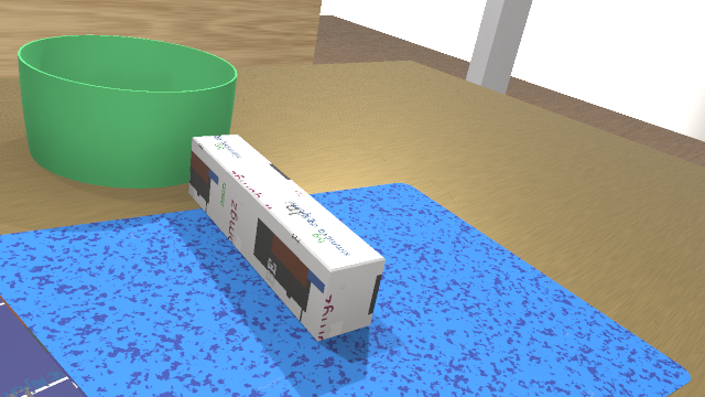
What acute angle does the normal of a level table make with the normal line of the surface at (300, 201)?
0 degrees.
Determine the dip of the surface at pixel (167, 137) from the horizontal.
87 degrees.
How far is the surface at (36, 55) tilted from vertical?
1 degree.
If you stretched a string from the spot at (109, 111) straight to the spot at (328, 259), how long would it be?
6.2 in.
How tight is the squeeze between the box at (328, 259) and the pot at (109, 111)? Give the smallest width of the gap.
0.4 in.
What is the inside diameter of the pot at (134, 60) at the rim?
4.8 in.
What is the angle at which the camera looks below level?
25 degrees.
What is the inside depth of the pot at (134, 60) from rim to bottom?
2.2 in.
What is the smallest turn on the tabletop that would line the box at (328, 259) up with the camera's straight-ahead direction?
40 degrees.
